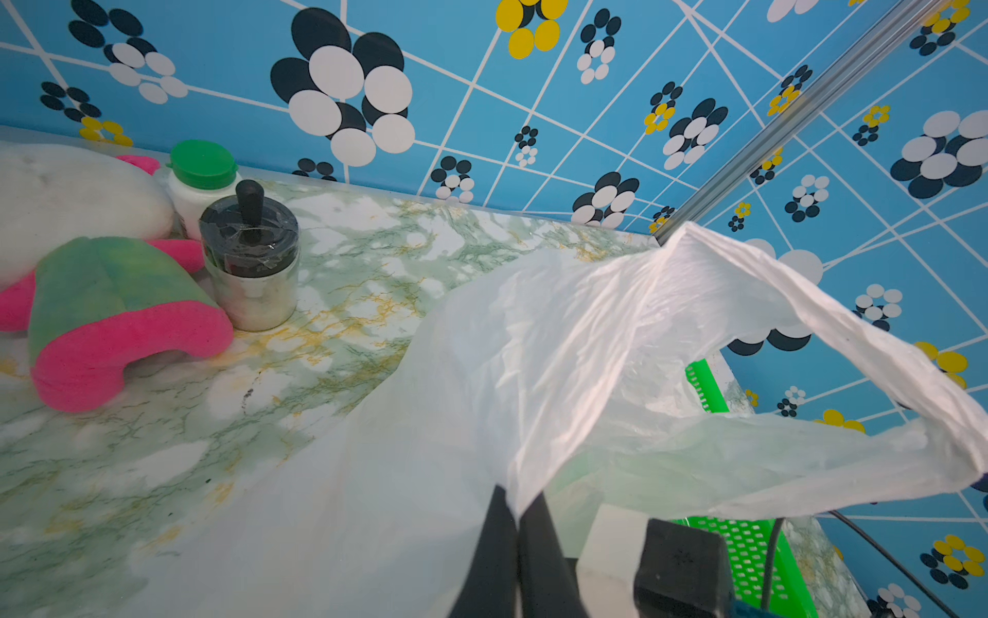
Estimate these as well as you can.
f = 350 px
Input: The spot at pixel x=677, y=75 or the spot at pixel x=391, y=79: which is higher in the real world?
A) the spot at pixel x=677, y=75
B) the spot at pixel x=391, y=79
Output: A
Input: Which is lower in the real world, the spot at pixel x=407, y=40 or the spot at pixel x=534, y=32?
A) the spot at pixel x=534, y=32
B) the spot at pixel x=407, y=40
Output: B
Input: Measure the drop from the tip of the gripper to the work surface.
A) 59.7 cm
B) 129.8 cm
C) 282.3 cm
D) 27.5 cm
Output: D
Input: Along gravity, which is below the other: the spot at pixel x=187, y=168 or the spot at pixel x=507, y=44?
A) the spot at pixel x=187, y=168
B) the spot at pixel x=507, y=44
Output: A
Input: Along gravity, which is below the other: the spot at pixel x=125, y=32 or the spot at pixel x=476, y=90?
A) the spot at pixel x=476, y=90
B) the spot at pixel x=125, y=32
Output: B
